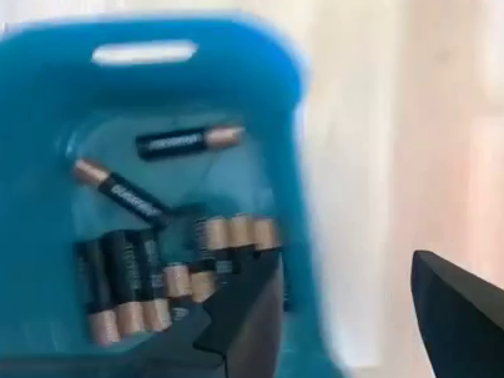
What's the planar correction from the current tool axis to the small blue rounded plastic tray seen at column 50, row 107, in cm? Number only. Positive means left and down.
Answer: (10.8, -3.7)
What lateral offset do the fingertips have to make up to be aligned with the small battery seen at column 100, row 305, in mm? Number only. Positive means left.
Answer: 98
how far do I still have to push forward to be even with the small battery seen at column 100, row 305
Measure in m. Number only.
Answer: 0.047
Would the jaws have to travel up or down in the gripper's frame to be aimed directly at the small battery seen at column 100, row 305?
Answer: down
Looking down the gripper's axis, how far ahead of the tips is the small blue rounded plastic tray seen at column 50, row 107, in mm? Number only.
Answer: 57
